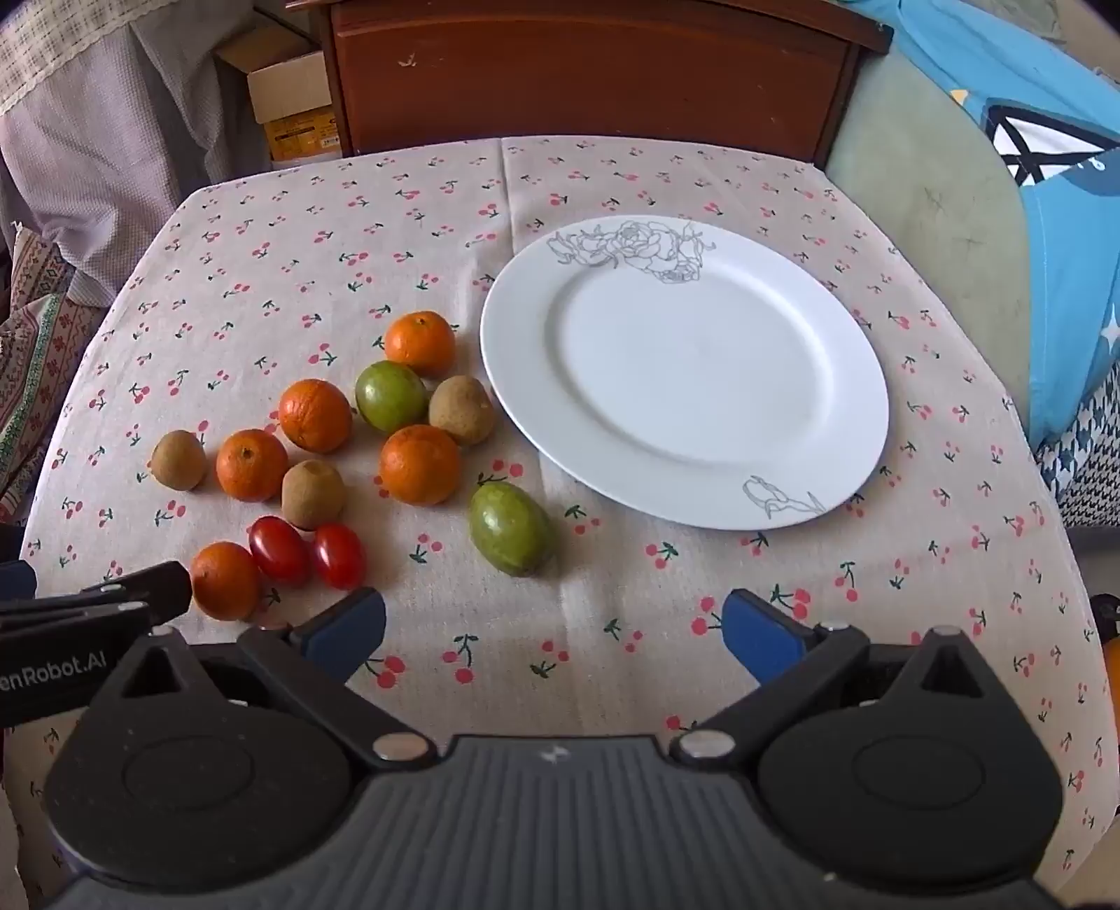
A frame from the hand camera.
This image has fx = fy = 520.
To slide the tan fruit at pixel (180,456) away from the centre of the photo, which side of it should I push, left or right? right
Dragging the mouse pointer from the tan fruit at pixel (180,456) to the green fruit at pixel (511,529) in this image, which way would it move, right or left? right
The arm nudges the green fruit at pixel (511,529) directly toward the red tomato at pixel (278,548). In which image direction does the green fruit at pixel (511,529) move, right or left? left
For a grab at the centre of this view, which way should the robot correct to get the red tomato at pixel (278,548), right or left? left
